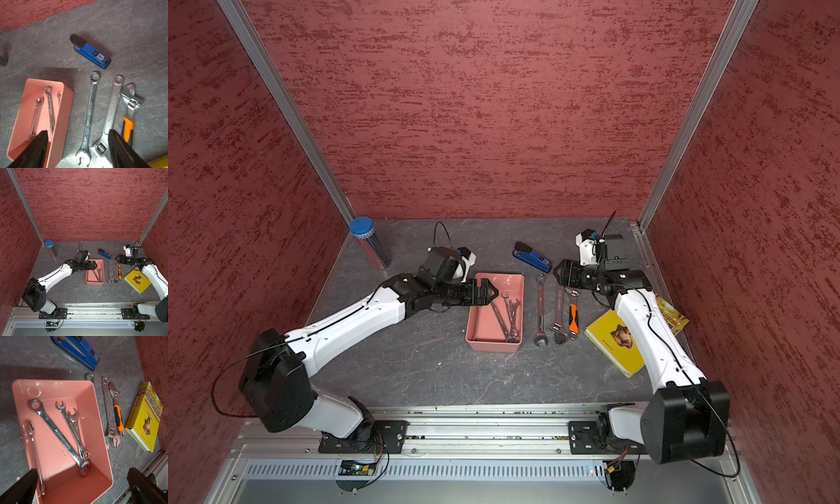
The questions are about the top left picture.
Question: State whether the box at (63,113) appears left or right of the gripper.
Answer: left

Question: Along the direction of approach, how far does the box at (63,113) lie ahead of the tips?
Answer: 0.145 meters

